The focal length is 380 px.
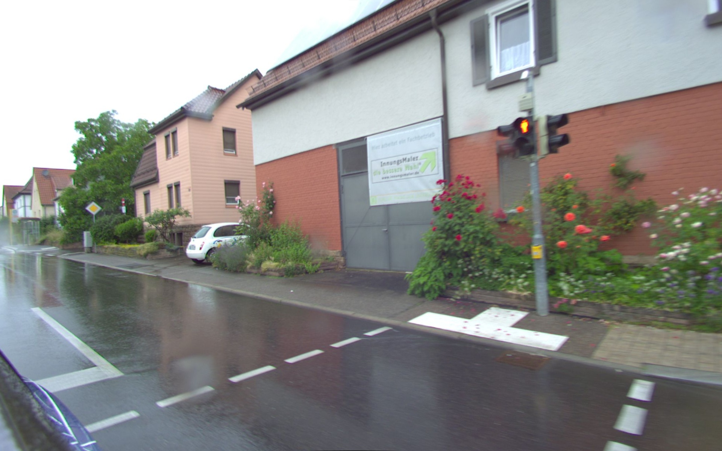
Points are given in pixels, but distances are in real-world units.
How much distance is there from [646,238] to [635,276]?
833 mm

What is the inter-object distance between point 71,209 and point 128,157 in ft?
20.6

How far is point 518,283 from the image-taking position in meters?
6.43

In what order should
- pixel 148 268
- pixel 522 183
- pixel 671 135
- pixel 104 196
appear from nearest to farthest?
pixel 671 135, pixel 522 183, pixel 148 268, pixel 104 196

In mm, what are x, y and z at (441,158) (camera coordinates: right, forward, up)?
(2079, 9055, 1537)

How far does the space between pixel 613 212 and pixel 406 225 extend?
460 centimetres

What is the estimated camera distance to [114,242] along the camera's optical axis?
993 inches

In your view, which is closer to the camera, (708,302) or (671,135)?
(708,302)

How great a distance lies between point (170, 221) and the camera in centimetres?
1870

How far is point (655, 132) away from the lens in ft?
20.8

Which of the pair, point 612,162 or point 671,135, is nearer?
point 671,135

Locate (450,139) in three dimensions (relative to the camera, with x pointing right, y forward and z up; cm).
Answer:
(226, 892, 196)

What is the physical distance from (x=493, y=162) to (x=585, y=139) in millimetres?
1763

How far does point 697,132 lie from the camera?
235 inches

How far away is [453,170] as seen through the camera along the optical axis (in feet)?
29.2

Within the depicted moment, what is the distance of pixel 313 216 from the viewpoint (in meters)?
12.5

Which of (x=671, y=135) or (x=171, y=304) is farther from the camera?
(x=171, y=304)

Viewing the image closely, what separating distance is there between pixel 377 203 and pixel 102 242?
76.8 feet

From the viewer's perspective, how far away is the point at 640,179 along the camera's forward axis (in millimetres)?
6505

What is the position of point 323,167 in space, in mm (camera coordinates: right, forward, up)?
(-1026, 12045, 1761)

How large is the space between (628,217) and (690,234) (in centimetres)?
115

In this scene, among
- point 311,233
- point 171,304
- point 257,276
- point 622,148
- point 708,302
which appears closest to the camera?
point 708,302

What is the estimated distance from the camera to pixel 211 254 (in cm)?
1414
